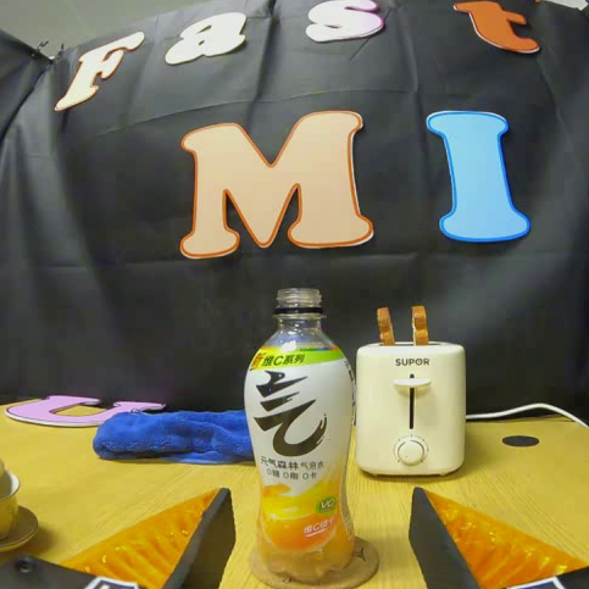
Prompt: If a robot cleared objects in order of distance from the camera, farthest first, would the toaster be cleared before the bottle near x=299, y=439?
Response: yes

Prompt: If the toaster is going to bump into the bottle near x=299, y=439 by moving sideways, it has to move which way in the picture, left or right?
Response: left

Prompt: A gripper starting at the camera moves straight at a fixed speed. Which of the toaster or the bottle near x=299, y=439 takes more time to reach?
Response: the toaster

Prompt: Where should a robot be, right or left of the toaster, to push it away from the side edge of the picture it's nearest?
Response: right

